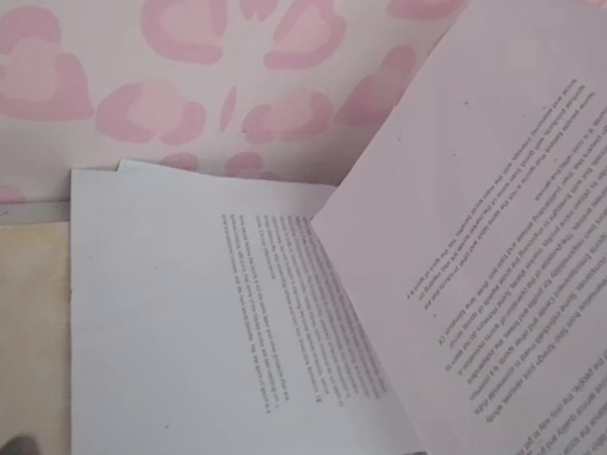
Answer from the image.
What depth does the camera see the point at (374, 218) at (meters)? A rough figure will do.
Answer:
Looks like 0.35 m.
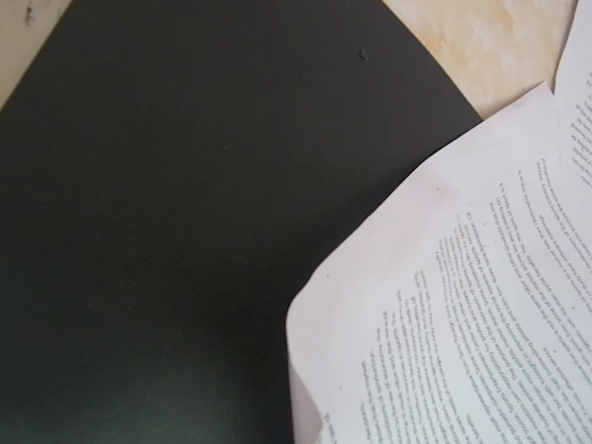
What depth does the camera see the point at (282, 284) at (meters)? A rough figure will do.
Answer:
Looks like 0.17 m.
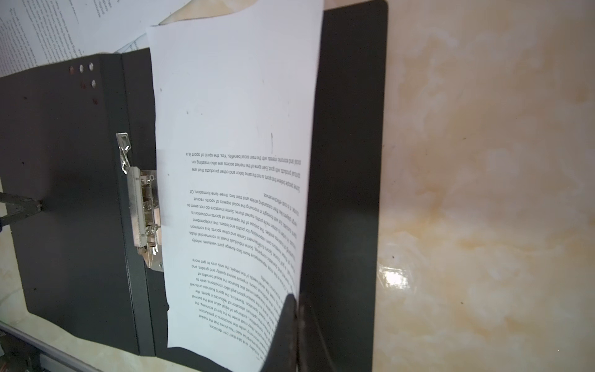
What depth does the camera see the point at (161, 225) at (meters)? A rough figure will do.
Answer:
Looks like 0.21 m.
